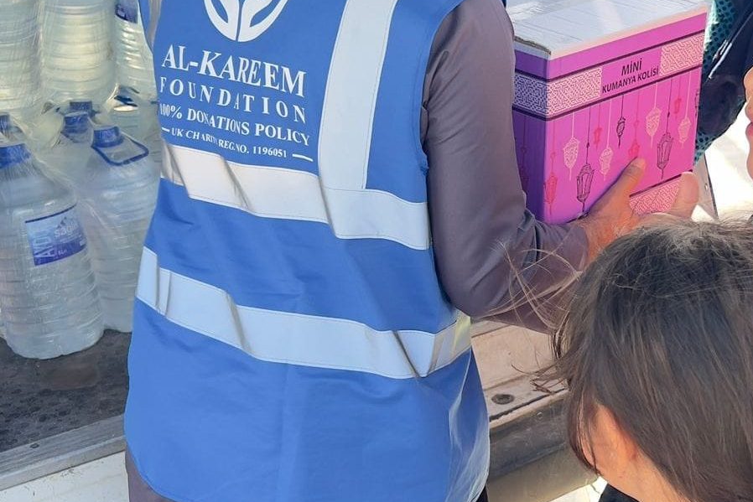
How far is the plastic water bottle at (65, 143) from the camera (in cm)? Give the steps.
Opposite edges: (85, 102), (64, 179)
Real size ≈ 19.0 cm
Size in the image = √((85 − 64)² + (179 − 102)²) = 80 px
Focal length ≈ 1100 px
Distance = focal length × real size / size in the image = 1100 × 19.0 / 80 = 261.2 cm
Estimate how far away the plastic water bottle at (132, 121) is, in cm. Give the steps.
Opposite edges: (110, 100), (161, 153)
Real size ≈ 19.2 cm
Size in the image = √((161 − 110)² + (153 − 100)²) = 74 px
Distance = focal length × real size / size in the image = 1100 × 19.2 / 74 = 285.4 cm
